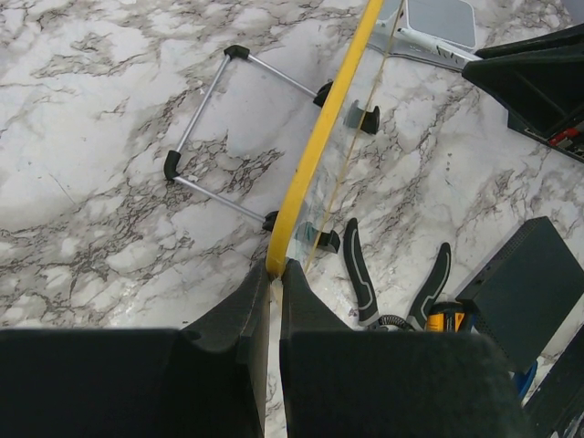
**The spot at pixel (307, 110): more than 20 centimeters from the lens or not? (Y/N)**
Y

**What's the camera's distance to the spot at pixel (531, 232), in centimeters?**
40.9 centimeters

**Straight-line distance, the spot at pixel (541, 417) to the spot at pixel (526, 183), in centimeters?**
27.4 centimeters

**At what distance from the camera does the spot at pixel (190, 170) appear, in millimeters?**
319 millimeters

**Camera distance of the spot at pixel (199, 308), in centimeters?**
30.0 centimeters

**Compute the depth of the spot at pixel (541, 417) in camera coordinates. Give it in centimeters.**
39.1 centimeters

